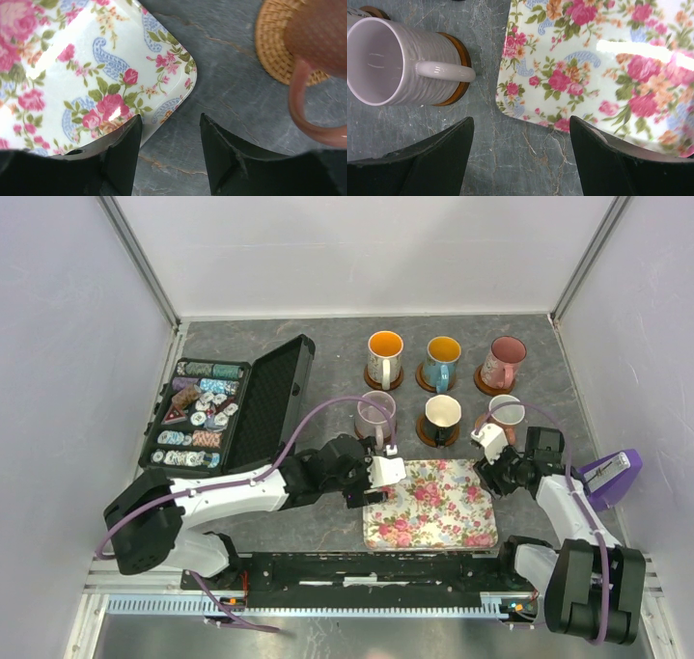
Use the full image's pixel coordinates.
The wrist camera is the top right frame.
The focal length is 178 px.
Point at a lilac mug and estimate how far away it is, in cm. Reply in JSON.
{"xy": [388, 61], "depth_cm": 22.4}
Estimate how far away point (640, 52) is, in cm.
18.1
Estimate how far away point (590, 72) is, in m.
0.199
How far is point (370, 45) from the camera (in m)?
0.202
